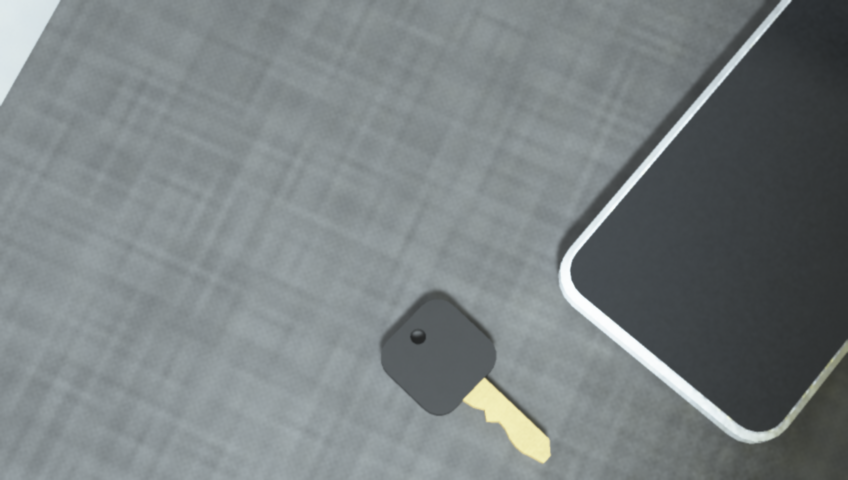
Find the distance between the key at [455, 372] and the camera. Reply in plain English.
I'd estimate 358 mm.
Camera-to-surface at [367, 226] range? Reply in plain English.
Around 370 mm.
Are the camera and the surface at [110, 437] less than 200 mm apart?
Nope
